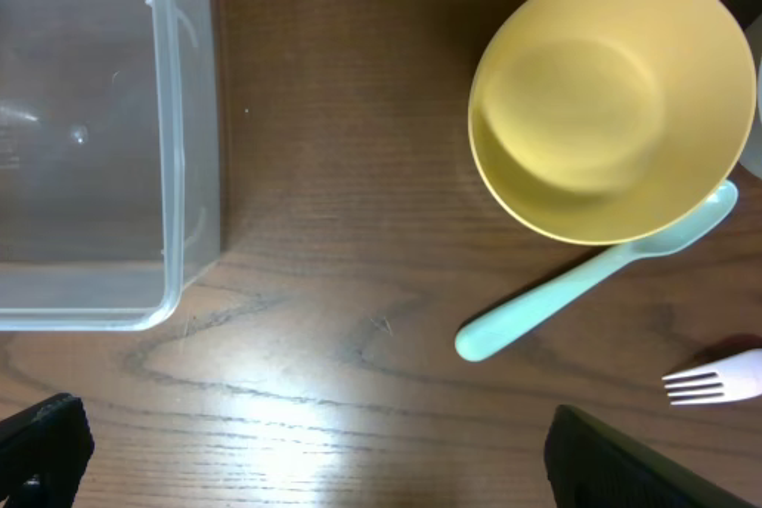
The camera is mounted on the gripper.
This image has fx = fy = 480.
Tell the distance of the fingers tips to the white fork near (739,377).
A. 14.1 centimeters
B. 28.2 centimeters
B
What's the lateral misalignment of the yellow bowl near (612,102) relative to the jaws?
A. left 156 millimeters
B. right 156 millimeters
B
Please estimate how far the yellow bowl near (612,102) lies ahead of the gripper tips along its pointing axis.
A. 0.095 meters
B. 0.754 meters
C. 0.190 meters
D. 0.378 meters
C
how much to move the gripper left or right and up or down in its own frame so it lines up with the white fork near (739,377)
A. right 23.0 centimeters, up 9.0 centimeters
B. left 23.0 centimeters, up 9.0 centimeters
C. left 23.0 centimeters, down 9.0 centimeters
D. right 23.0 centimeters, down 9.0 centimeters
D
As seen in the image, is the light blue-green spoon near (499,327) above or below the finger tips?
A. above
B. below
A
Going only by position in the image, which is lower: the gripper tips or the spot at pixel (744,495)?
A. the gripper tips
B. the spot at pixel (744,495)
B
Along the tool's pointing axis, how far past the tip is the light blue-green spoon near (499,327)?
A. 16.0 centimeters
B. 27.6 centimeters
A
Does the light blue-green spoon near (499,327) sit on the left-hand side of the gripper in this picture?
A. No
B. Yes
A
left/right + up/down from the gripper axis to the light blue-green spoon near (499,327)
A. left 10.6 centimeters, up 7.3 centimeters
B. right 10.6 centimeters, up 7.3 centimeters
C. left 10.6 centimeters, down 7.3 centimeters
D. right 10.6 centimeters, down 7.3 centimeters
D
